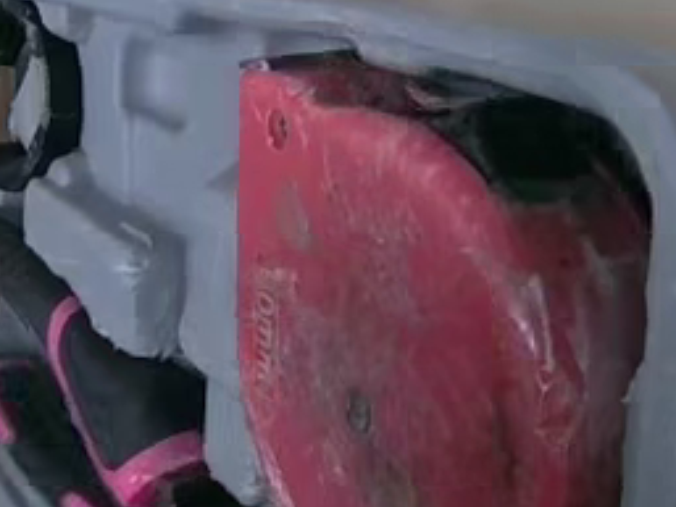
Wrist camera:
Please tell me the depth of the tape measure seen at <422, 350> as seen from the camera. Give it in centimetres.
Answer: About 9.2 cm.
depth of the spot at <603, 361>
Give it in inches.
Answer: About 3.2 in.
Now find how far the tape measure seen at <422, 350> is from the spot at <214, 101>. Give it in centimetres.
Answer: About 6.5 cm.
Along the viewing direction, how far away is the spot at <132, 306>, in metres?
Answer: About 0.155 m.
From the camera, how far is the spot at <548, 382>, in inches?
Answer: About 3.1 in.
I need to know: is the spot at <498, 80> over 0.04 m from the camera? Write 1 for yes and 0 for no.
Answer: 1
